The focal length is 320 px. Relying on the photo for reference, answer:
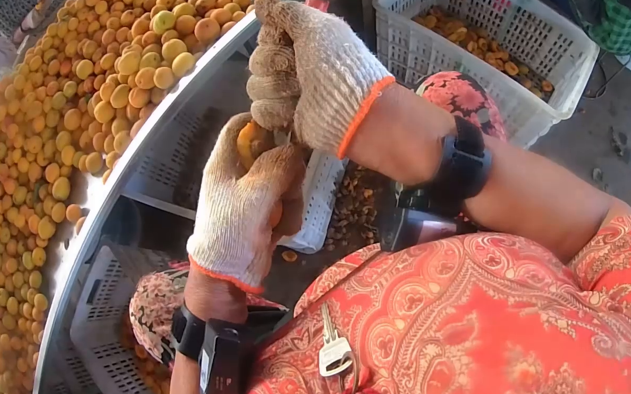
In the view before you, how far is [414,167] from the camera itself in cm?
19.6

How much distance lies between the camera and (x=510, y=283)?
13.7 cm

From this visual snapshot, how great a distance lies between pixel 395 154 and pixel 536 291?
0.116m

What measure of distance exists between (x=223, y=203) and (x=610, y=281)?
253mm

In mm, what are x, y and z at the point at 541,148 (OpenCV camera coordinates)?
(658, -164, 781)

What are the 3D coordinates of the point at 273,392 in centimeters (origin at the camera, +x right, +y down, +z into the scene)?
(-3.2, 11.8, 17.2)

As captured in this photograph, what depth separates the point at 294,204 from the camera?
0.828ft

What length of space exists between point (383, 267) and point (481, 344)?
0.280 feet

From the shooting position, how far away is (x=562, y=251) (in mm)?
178

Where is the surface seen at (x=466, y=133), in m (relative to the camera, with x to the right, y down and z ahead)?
(0.093, -0.042, 0.184)

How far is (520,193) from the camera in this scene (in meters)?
0.181

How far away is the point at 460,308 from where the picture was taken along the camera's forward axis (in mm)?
135

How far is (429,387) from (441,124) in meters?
0.150

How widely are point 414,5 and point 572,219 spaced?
2.825ft

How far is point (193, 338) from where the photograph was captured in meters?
0.216

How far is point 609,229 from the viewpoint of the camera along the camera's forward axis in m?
0.157

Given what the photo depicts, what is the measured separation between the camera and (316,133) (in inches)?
8.07
